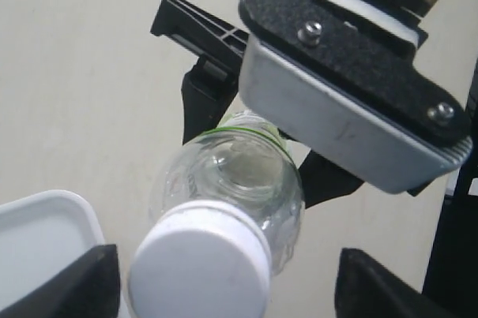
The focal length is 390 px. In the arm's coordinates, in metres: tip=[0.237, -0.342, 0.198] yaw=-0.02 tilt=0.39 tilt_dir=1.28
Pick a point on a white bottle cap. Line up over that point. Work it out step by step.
White bottle cap: at (200, 286)
Where the gripper would land: (233, 275)
Offset right in the image ~ -0.011 m
Offset up in the image ~ 0.002 m
Image right, in the arm's axes = (cos(yaw), sin(yaw)) = (cos(-0.02), sin(-0.02)) = (1.000, -0.020)
Image up, in the arm's axes = (-sin(yaw), cos(yaw)) = (0.020, 1.000)
Move = offset right * image right + offset up * image up = -0.011 * (1.000, -0.020) + 0.002 * (0.020, 1.000) = (-0.011, 0.002) m
Goal = tip + move = (0.237, -0.342) + (-0.011, 0.002) = (0.226, -0.340) m
Length of the move = sqrt((-0.011)**2 + 0.002**2) = 0.011 m
Lined up before moving (within 0.02 m)? 0.011 < 0.02, so yes
